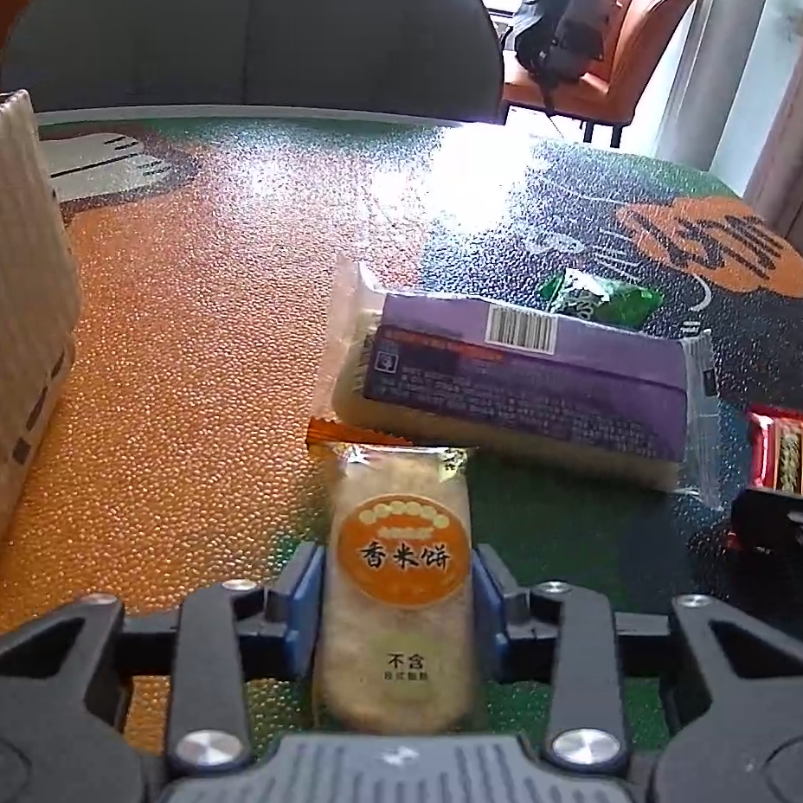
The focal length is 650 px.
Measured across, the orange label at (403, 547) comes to 29 mm.
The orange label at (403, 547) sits 141 mm from the camera.
